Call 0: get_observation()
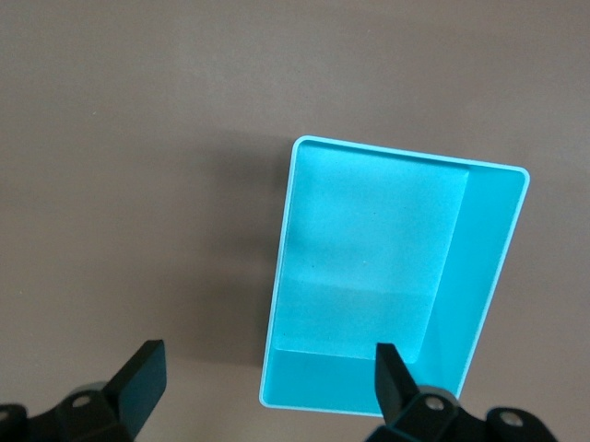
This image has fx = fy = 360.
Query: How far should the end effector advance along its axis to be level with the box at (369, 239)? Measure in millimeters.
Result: 315 millimeters
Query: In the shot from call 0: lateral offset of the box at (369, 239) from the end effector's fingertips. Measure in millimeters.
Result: right 110 millimeters
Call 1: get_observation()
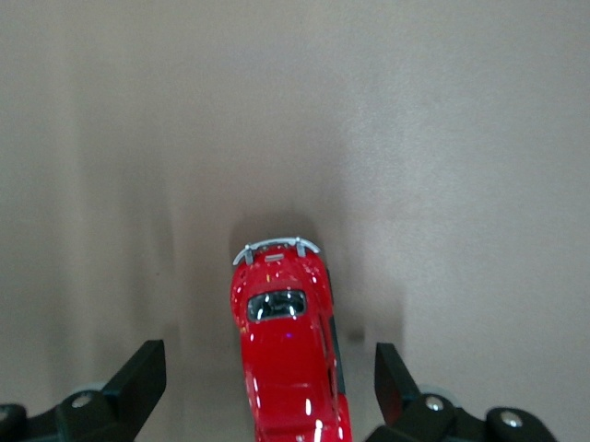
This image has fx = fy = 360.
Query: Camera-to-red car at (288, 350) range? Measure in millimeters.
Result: 139 millimeters
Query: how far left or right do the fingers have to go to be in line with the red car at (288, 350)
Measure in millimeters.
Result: right 7 millimeters
